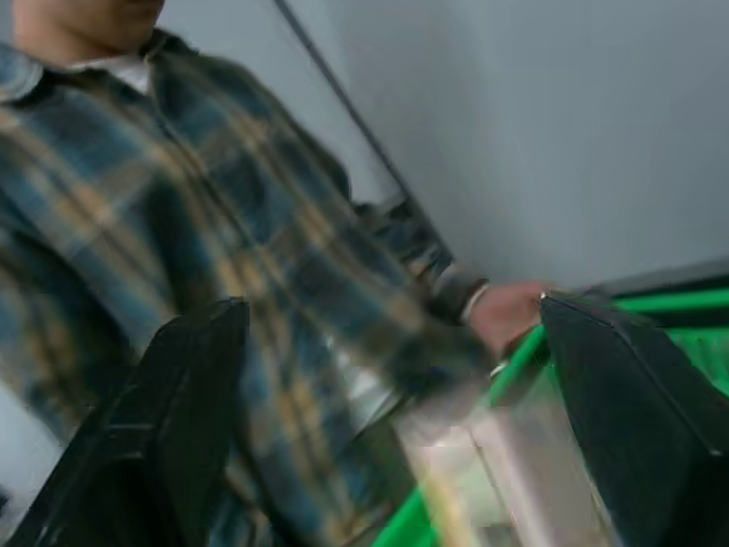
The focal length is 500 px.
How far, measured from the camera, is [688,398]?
6.7cm

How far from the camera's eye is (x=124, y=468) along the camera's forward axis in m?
0.060

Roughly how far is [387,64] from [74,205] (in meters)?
0.635

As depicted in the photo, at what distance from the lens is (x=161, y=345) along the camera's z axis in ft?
0.252

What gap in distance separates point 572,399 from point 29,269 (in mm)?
429

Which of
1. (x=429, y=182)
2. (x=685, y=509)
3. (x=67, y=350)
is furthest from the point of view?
(x=429, y=182)

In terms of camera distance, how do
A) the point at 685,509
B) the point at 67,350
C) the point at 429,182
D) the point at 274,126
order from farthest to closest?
the point at 429,182 → the point at 274,126 → the point at 67,350 → the point at 685,509

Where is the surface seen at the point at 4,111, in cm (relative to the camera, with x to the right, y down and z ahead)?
(-31.6, -14.3, 41.8)

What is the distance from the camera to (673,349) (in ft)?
0.247

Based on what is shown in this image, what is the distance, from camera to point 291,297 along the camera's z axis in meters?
0.491

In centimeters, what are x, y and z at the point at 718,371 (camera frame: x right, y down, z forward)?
(23.8, 6.7, 33.7)

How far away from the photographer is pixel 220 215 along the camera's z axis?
0.478 metres

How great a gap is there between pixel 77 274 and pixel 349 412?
27.6 cm

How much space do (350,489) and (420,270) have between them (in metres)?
0.283

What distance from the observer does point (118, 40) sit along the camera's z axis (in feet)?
1.564

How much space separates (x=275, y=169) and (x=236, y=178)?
0.158ft

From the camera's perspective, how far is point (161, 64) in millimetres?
506

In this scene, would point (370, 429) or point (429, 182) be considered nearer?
point (370, 429)

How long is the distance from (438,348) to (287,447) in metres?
0.195

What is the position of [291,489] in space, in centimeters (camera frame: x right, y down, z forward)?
(-6.8, 20.2, 45.8)

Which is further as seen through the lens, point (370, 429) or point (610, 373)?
point (370, 429)

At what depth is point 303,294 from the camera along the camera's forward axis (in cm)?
50.0
